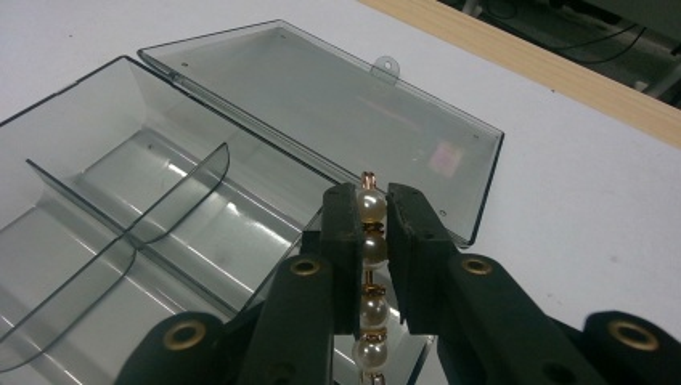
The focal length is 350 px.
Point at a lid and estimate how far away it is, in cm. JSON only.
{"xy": [326, 105], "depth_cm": 22.9}
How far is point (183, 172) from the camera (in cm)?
18.7
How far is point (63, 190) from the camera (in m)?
0.150
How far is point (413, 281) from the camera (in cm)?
7.5
